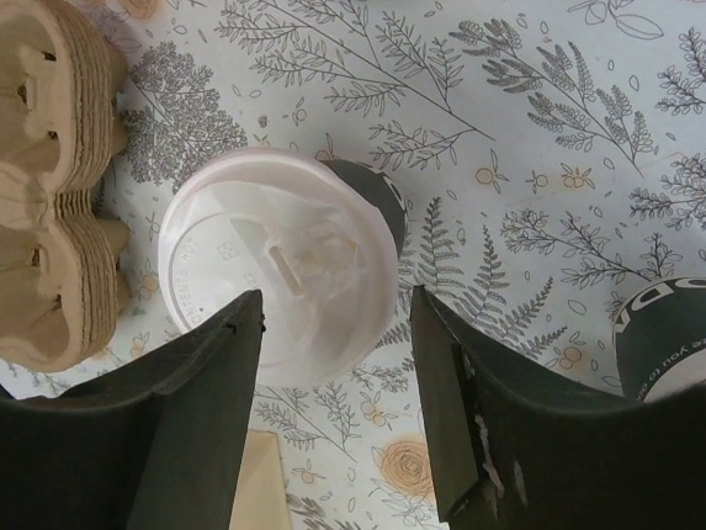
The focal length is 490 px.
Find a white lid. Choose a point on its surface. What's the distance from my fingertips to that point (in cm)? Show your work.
Where the fingertips would meet: at (336, 302), depth ≈ 14.9 cm
White lid: at (264, 218), depth ≈ 15.6 cm
Ahead = object depth - fingertip depth = 15.6 - 14.9 = 0.7 cm
Right of the fingertips ≈ -2.3 cm
Down from the fingertips ≈ -2.6 cm
Total distance = sqrt(ahead^2 + right^2 + down^2) = sqrt(0.7^2 + (-2.3)^2 + (-2.6)^2) = 3.5 cm
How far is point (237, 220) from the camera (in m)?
0.159
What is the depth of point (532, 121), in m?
0.234
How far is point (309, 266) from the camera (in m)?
0.161
